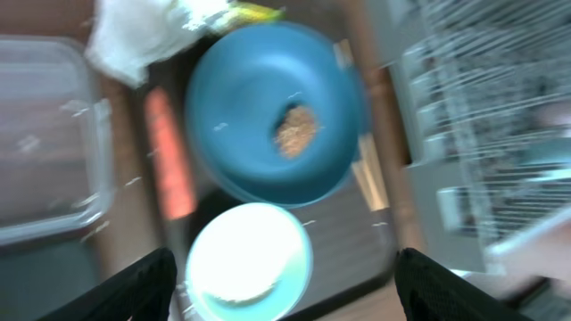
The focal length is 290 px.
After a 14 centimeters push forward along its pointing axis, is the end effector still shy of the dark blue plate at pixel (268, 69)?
Yep
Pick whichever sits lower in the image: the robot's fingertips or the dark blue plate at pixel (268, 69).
In the image, the robot's fingertips appear lower than the dark blue plate at pixel (268, 69).
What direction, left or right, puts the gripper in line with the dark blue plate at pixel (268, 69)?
Left, judging by the image.
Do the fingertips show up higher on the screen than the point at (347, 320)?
Yep.
